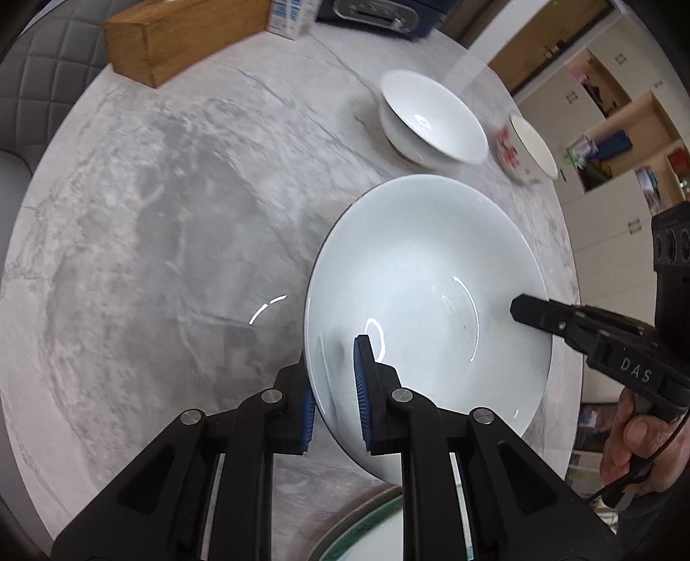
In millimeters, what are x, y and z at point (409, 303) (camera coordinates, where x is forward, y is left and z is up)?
(158, -44, -16)

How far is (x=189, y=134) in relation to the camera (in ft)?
0.614

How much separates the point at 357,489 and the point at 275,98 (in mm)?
362

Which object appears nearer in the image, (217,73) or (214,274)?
(214,274)

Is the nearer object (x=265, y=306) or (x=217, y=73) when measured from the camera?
(x=265, y=306)

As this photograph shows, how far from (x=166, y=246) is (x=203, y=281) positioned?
41 millimetres

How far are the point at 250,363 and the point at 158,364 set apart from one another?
0.067 metres

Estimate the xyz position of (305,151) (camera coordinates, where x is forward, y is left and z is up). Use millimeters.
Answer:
(215, 27, 110)

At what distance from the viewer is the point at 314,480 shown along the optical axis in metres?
0.154

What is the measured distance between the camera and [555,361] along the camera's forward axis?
0.264 meters

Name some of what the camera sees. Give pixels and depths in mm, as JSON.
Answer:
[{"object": "marble table", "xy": [151, 241], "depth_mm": 161}, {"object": "large white bowl", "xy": [428, 275], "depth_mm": 162}]

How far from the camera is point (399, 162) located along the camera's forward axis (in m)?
0.244

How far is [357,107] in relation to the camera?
249mm

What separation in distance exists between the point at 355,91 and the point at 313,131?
0.096 metres

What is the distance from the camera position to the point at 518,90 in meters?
1.924

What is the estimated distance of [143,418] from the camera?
5.13 inches

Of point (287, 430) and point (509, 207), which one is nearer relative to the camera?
point (287, 430)

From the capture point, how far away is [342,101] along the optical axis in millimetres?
245
